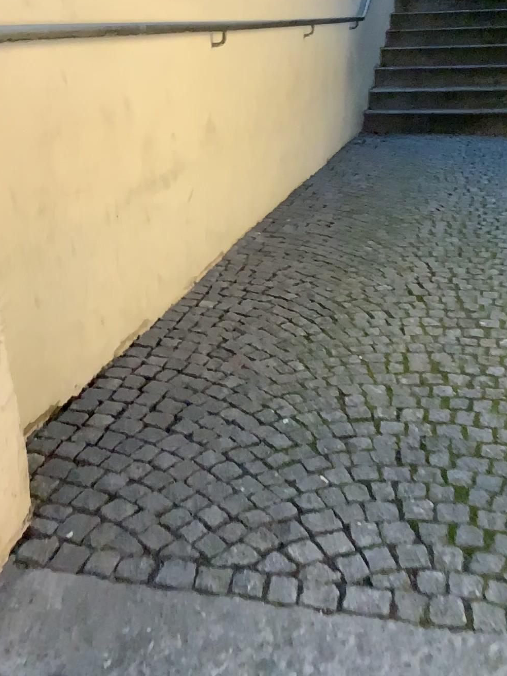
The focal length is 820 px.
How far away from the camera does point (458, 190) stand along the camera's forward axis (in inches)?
170

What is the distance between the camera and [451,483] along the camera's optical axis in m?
1.70

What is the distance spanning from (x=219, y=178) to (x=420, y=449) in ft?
5.52

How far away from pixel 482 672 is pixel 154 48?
76.5 inches

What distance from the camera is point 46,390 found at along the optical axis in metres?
1.94

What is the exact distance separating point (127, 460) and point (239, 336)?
2.40 ft

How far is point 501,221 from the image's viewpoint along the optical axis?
3.71 metres

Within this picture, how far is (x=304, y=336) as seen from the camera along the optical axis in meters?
2.45

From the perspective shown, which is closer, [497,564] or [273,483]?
[497,564]

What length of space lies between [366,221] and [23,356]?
7.31 ft

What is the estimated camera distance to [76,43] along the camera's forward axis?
6.59ft

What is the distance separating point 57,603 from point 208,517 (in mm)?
334

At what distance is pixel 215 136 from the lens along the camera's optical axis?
311 centimetres

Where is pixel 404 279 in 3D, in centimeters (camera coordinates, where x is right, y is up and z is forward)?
(55, 21, 295)

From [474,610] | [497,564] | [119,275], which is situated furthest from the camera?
[119,275]

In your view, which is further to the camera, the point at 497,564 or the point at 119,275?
the point at 119,275

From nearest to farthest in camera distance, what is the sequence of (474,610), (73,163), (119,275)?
(474,610) < (73,163) < (119,275)

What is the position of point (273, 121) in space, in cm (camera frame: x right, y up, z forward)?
(10, 106, 399)

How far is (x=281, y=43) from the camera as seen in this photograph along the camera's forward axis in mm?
4091

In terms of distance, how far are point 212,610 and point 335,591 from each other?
0.21 m

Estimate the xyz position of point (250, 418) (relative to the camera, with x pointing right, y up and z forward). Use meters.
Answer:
(-0.01, -0.19, 1.98)

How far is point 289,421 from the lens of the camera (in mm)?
1965

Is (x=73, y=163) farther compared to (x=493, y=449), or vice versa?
(x=73, y=163)
